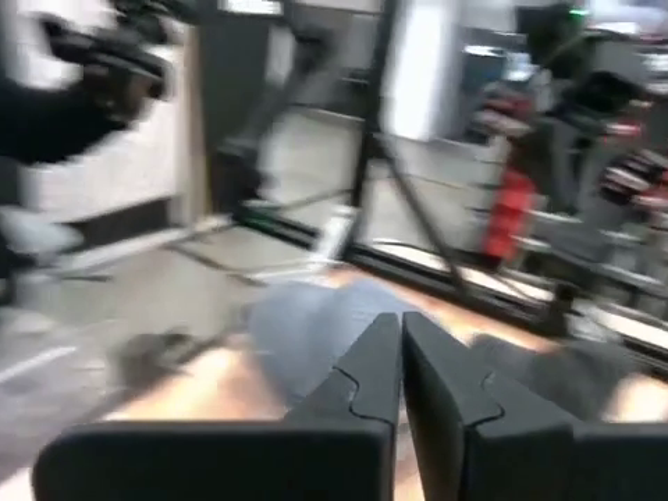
| the surface at (519, 113) camera range | 38.4 cm |
| range the surface at (176, 208) to the surface at (291, 384) | 272.0 cm |
| depth to the surface at (238, 210) | 91.0 cm |
| depth at the surface at (187, 213) | 296.6 cm |
| dist the surface at (464, 400) to the surface at (142, 162) | 281.0 cm |
